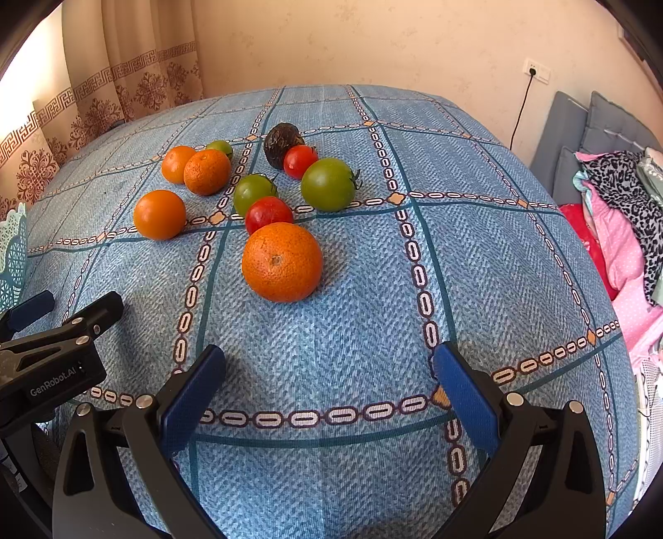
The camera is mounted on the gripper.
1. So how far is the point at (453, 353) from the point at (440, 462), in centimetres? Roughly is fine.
5
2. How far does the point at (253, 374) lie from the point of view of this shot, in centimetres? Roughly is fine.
11
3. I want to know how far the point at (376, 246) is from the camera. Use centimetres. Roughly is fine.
14
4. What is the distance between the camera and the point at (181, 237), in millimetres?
156
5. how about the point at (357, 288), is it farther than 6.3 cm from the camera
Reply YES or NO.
YES.
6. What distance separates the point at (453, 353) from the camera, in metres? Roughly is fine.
0.09
